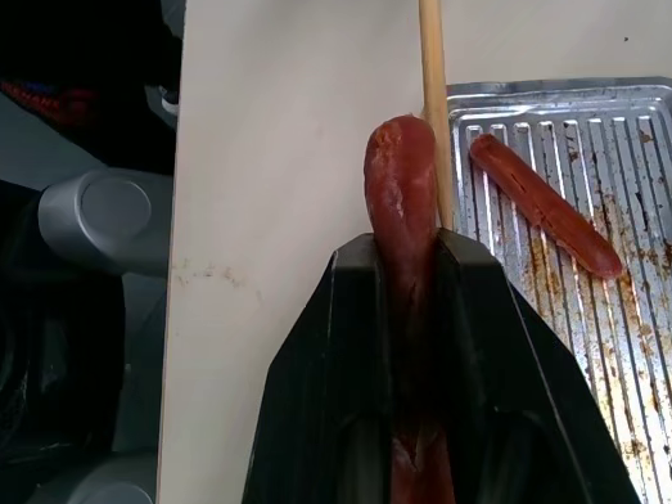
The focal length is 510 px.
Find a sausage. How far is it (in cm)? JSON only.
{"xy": [544, 207], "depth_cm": 23.7}
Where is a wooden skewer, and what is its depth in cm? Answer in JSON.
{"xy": [434, 95], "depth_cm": 11.3}
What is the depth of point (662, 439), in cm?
20.9
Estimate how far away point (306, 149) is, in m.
0.285
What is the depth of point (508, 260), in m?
0.243
